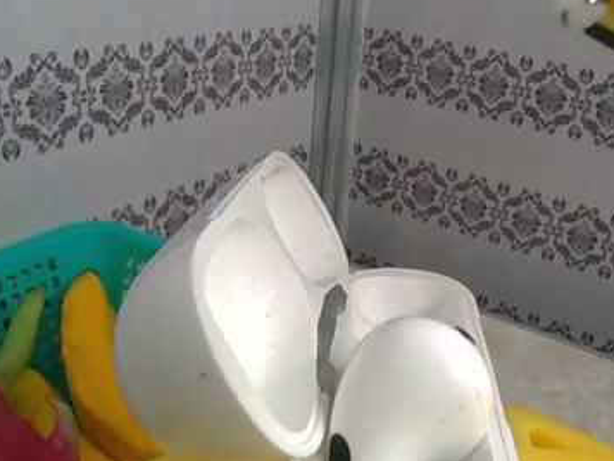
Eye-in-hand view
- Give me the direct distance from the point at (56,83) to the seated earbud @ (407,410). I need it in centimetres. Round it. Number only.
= 48
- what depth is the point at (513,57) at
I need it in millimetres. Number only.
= 637
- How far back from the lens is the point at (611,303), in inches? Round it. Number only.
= 26
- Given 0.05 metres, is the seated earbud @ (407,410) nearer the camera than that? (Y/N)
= N
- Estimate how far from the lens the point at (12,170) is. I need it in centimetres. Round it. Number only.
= 49
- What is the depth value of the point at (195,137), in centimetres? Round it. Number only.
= 62
